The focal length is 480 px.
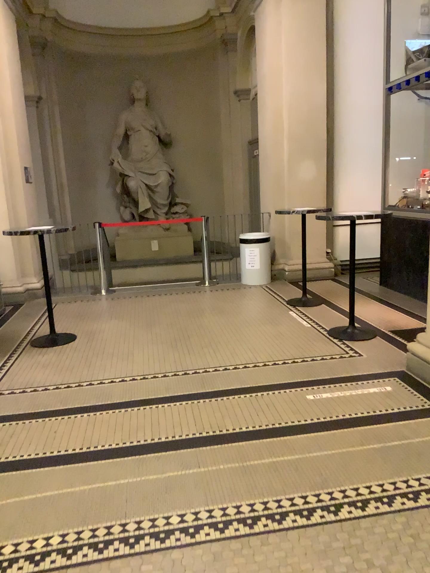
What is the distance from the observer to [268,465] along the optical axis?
2.41m

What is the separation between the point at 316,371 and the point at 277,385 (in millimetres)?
372

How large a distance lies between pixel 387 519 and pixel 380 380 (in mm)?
1482

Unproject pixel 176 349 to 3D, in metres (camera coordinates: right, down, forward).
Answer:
(-0.33, 0.61, 4.21)

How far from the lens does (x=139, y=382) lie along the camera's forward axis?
3551 millimetres

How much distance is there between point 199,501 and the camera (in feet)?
7.07

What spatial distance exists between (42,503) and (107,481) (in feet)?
1.02

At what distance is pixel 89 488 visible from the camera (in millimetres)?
2305

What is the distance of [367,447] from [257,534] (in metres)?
0.88

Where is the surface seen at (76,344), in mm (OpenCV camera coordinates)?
(-1288, 603, 4441)

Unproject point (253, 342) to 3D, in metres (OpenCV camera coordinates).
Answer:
(0.35, 0.56, 4.29)

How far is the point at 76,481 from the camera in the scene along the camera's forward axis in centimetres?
237

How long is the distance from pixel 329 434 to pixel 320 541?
0.85 metres

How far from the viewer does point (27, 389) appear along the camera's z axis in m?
3.49

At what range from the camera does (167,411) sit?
3051mm

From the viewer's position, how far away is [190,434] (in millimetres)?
2752

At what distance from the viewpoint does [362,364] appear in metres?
3.65
